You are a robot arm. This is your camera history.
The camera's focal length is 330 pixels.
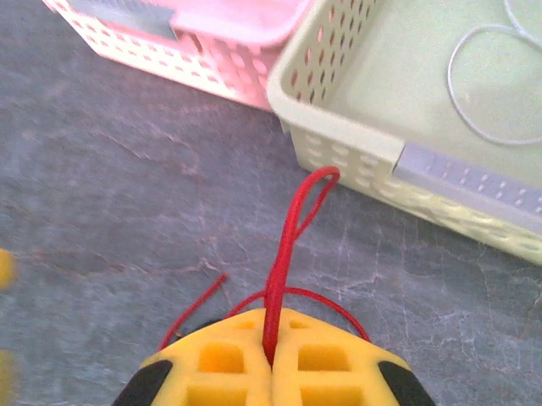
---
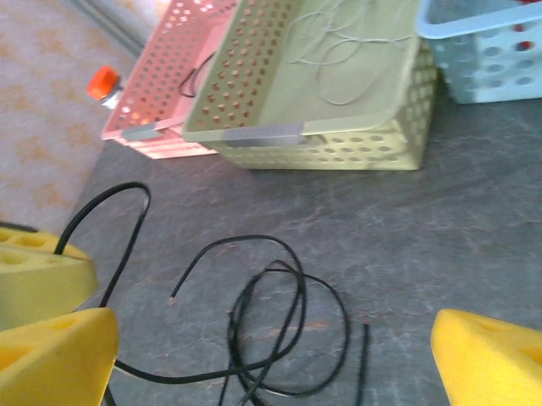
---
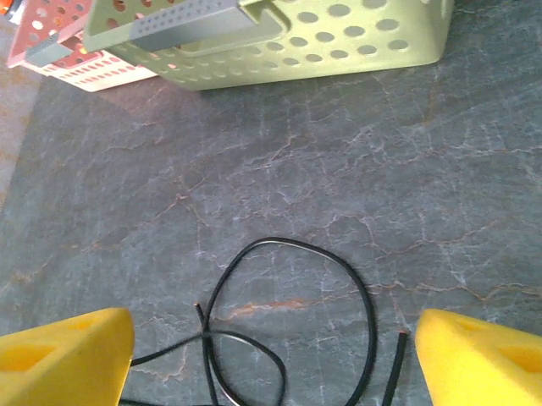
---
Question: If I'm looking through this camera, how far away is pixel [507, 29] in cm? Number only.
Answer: 14.3

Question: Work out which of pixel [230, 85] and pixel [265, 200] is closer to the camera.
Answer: pixel [265, 200]

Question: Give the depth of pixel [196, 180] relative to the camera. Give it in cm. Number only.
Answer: 24.6

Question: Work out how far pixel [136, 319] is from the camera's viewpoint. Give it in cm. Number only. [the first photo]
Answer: 20.4

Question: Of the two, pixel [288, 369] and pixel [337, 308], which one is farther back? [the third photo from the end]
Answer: pixel [337, 308]

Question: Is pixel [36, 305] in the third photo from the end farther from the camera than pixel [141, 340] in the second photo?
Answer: nope

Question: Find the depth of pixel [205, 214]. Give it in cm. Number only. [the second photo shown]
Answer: 38.1

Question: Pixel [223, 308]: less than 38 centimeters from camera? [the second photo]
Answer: yep

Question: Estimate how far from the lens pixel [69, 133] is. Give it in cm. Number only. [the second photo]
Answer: 68.8

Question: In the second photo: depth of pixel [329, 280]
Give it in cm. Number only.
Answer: 25.6

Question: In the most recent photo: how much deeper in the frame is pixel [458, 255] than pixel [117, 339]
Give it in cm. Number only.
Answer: 5.0

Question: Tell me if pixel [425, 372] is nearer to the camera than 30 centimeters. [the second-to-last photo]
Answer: yep

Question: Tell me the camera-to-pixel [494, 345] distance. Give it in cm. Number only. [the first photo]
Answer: 17.2

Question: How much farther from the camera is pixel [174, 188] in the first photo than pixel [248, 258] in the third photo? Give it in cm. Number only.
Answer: 3.2

